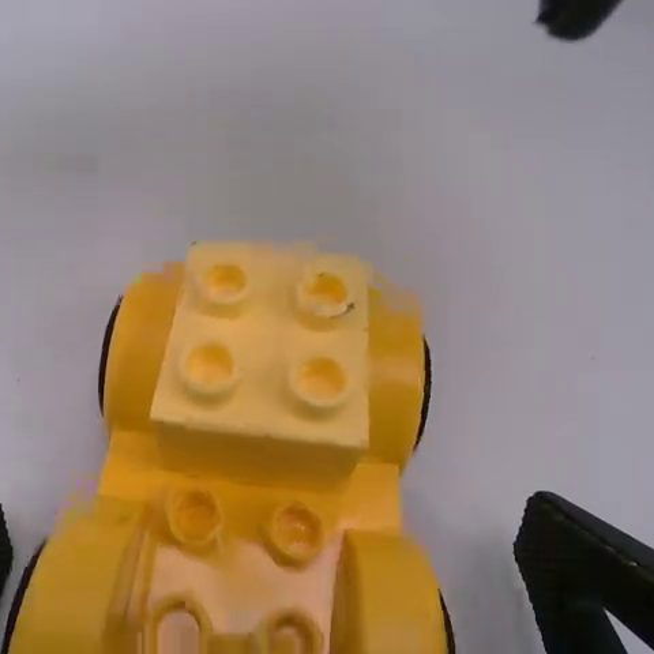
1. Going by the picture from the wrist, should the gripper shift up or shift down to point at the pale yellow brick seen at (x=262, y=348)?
Up
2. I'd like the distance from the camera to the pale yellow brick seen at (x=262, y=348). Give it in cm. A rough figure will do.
Approximately 8 centimeters
